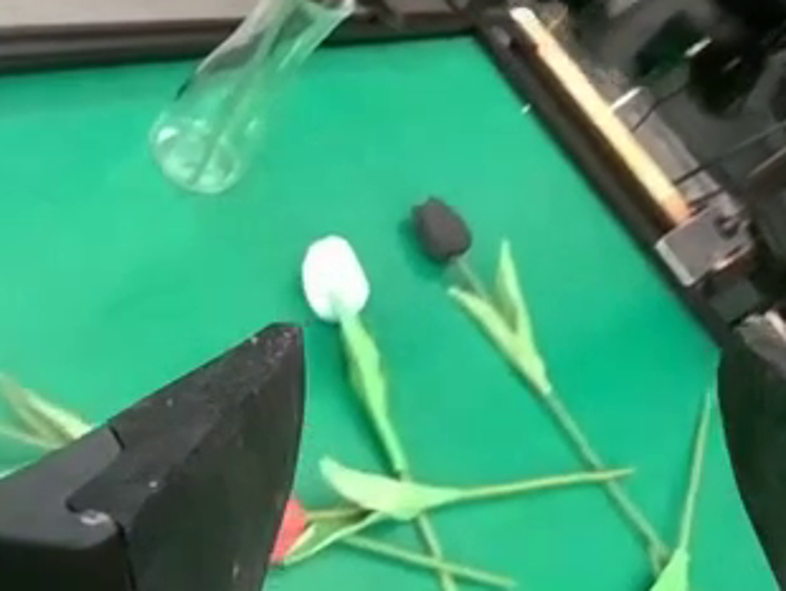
### Would the white tulip at (335, 277) make it through a 9 centimeters-wide passage?
Yes.

### Next, the distance between the white tulip at (335, 277) and the black tulip at (437, 224). Reply in plain English.
A string stretched from the white tulip at (335, 277) to the black tulip at (437, 224) would measure 12.3 centimeters.

### What's the range from the camera to the black tulip at (437, 224)? Reply in plain English.
The scene depth at the black tulip at (437, 224) is 58.5 centimeters.

### Where along the depth axis is the green leaf at (396, 498), counting from the camera? Reply in plain English.
Looking through the camera, the green leaf at (396, 498) is about 41.1 centimeters away.

